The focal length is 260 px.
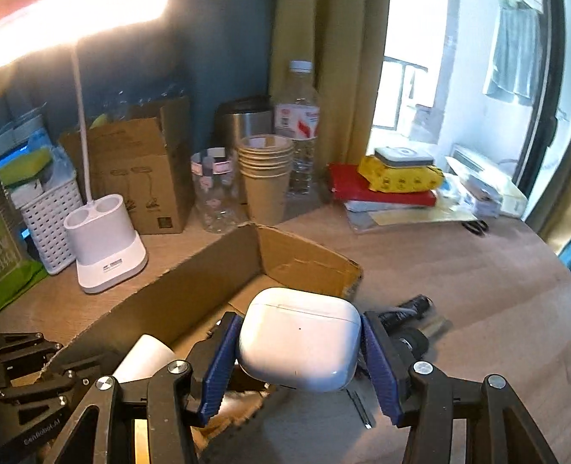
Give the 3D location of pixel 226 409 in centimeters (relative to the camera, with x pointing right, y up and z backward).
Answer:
(-4.0, -11.4, -14.1)

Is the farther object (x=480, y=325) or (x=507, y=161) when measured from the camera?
(x=507, y=161)

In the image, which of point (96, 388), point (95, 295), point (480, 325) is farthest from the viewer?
point (95, 295)

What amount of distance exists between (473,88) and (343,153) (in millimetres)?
2200

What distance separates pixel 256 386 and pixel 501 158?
2499 millimetres

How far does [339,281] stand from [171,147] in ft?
0.837

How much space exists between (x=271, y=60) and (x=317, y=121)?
122 millimetres

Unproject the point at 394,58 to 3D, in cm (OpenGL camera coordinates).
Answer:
(84.6, 141.1, -165.0)

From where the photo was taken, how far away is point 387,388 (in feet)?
0.230

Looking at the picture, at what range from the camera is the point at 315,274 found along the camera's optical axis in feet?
0.796

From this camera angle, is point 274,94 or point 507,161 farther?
point 507,161

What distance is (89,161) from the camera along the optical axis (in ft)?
0.892

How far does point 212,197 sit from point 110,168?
15.0cm

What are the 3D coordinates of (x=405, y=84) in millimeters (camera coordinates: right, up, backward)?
(972, 1244, -1787)

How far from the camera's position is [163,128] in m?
0.268

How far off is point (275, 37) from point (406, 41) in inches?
78.66

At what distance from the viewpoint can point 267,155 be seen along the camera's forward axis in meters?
0.309

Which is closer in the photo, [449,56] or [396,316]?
[396,316]

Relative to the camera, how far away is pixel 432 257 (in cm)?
32.0

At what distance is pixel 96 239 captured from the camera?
271 millimetres

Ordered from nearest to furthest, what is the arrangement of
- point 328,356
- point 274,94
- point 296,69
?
point 328,356 → point 296,69 → point 274,94

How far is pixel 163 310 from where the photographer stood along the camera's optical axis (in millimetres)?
201

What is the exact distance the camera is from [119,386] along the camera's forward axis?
64 millimetres
